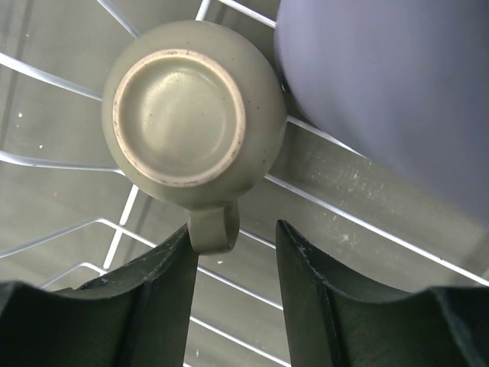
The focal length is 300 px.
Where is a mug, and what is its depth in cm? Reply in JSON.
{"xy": [194, 112], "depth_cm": 8.8}
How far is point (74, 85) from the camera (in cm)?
16.5
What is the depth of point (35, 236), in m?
0.19
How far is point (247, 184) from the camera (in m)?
0.10
